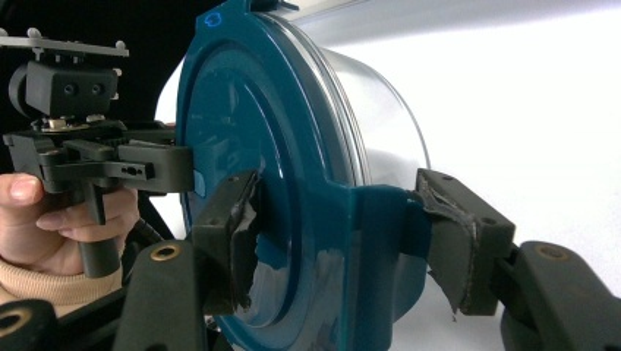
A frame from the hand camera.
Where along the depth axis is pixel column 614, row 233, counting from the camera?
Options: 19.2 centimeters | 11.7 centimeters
11.7 centimeters
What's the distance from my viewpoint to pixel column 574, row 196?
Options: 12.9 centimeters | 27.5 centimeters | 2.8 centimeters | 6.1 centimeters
12.9 centimeters
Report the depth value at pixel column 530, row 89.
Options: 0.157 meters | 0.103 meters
0.157 meters
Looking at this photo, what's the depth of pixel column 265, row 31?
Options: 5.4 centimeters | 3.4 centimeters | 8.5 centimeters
8.5 centimeters
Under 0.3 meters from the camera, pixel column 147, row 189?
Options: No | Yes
Yes
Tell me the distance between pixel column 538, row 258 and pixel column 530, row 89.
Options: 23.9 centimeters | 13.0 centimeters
13.0 centimeters
